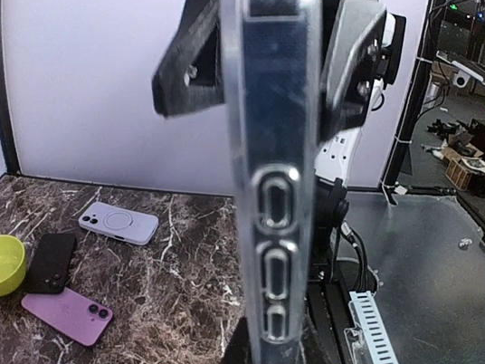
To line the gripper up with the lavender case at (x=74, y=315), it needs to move 275 mm to the left.
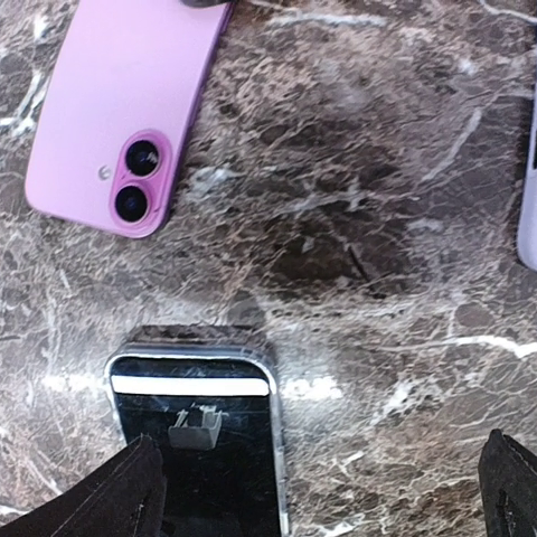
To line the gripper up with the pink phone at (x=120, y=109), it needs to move 80 mm to the left.
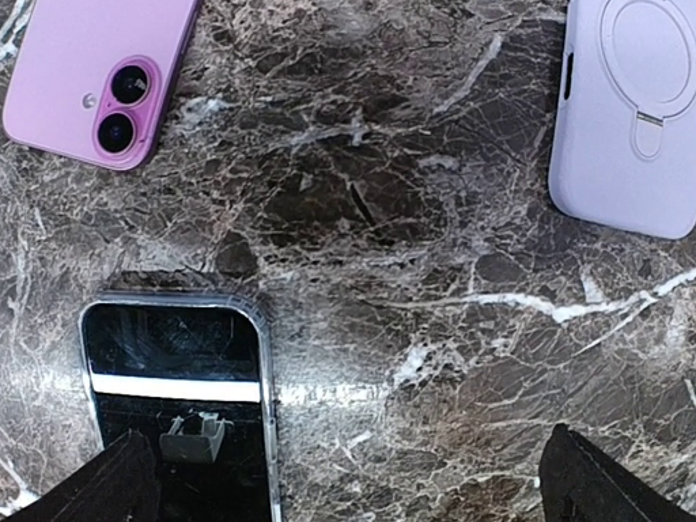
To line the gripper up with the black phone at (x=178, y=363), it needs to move 63 mm to the left.
